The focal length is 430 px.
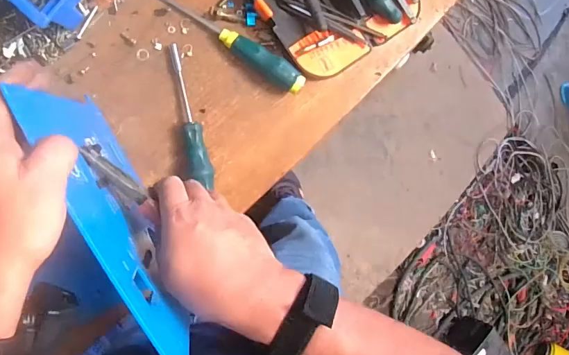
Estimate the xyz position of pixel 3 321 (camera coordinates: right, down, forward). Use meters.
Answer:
(-0.155, 0.083, 0.193)

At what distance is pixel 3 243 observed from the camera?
0.180 m

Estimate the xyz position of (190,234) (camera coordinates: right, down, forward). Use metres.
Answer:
(-0.064, 0.039, 0.282)

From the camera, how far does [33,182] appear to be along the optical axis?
7.36 inches

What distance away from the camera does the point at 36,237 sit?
7.62 inches

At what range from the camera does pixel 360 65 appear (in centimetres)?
50.5

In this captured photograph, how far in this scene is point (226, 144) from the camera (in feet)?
1.619

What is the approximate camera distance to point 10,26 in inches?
16.25

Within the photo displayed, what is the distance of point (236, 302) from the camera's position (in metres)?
0.265

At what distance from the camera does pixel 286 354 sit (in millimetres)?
261

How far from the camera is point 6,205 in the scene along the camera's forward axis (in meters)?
0.178

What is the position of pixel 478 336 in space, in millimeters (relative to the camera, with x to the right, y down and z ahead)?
(692, 509, 1275)
